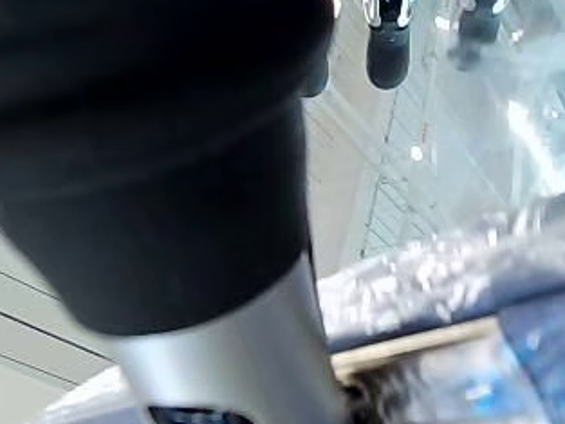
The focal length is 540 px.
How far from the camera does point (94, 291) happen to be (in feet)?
0.206

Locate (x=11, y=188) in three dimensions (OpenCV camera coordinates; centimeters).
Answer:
(-2.5, -0.2, 5.4)

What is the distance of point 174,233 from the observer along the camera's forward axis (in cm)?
5.7

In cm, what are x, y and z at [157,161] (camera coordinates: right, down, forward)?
(-1.1, -0.4, 4.8)

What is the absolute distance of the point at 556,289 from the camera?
0.235ft

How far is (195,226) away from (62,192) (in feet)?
0.041

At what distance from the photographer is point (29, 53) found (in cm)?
4.8

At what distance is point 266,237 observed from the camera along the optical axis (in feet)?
0.203

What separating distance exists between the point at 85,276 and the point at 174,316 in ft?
0.035

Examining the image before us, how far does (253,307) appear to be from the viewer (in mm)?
64

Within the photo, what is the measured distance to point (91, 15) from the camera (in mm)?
46

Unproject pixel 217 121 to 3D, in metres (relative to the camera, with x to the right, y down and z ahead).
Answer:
(-0.006, -0.008, 0.049)

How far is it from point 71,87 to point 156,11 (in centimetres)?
1.0

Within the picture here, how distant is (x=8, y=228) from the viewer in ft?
0.211

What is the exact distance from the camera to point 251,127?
51 millimetres

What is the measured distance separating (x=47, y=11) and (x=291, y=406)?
5.2cm
